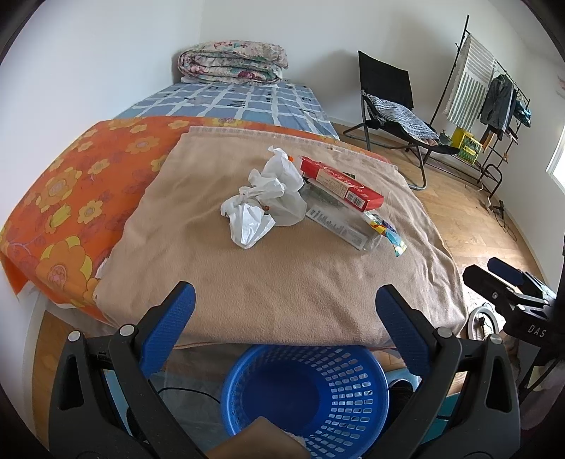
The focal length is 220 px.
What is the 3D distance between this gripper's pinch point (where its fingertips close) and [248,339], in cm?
15.5

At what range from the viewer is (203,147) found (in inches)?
18.66

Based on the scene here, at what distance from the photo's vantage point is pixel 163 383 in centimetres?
36.4

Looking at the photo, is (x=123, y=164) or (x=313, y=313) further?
(x=123, y=164)

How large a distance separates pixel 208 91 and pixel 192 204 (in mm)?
1004

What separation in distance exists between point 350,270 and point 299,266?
82 millimetres

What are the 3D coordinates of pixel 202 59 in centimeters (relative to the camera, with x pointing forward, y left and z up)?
(105.8, 53.2, 107.2)

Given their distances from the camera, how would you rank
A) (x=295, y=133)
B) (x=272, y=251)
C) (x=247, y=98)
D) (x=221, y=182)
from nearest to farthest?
(x=272, y=251)
(x=221, y=182)
(x=295, y=133)
(x=247, y=98)

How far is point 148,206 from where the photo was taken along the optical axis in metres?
0.323

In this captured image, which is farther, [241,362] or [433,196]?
[433,196]

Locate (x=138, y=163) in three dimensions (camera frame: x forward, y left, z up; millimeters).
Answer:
(420, 345, 140)

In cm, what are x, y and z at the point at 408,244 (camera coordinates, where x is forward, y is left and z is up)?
(39.7, -25.7, -4.5)

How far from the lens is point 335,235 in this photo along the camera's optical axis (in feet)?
1.204

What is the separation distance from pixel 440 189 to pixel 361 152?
1.231 meters

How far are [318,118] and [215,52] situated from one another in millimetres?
864

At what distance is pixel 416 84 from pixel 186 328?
2.375 meters

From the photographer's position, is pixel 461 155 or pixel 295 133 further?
pixel 461 155

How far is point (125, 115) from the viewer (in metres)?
0.682

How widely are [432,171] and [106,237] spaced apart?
2.252 metres

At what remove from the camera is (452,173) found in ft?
5.977

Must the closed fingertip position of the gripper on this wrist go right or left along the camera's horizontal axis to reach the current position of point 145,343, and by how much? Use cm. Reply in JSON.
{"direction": "left", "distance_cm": 5.1}

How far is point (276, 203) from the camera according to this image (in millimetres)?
332

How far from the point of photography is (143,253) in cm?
26.7

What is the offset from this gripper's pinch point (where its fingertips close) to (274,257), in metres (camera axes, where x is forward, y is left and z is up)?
(0.181, 0.012, -0.015)

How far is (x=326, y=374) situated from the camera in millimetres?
391

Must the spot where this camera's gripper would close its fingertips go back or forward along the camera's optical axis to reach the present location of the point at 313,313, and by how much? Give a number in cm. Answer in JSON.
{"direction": "forward", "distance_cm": 13.7}

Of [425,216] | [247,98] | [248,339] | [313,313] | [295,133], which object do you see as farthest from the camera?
[247,98]
